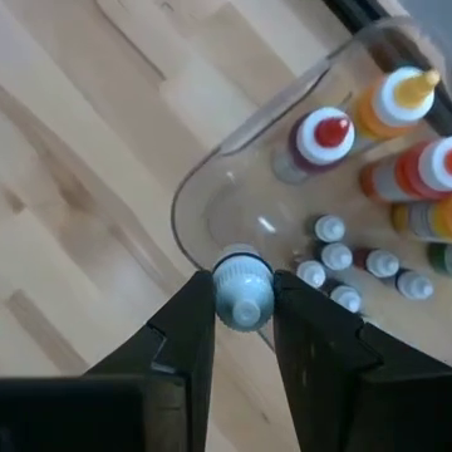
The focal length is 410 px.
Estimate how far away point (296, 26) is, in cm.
30.6
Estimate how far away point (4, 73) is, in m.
0.310
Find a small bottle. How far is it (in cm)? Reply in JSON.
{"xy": [437, 167], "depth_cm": 20.8}
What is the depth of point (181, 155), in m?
0.309
